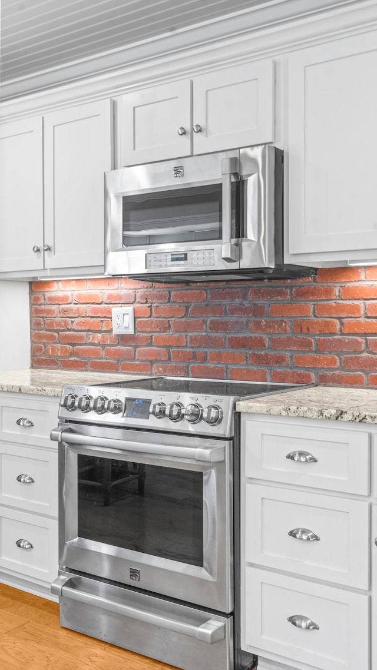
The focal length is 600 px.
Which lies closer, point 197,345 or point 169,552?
point 169,552

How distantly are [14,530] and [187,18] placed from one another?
243 centimetres

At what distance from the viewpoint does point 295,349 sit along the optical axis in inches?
99.9

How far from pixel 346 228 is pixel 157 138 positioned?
900 millimetres

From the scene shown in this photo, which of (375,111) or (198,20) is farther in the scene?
(198,20)

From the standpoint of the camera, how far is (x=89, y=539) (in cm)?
233

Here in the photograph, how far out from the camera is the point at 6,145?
3051mm

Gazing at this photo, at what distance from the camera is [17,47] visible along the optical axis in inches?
120

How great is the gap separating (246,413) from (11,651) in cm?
123

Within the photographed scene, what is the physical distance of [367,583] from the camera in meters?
1.77

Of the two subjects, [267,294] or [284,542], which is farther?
[267,294]

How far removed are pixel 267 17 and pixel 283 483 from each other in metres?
1.98

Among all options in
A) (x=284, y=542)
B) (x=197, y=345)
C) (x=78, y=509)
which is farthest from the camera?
(x=197, y=345)

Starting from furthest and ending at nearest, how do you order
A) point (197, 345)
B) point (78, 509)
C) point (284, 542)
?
point (197, 345) > point (78, 509) > point (284, 542)

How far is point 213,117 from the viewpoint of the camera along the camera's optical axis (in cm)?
237

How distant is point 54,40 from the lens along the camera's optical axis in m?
2.99

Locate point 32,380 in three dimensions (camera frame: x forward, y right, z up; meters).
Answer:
(2.83, -0.73, -0.21)

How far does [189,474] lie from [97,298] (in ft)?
4.49

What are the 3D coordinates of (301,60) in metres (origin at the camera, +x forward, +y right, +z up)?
(2.18, 0.41, 0.99)

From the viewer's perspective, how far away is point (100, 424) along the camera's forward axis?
229 centimetres

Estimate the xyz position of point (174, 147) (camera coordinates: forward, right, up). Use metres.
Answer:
(2.45, -0.06, 0.76)

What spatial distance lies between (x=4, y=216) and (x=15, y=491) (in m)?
1.37

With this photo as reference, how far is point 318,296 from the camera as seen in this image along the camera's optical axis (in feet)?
8.16
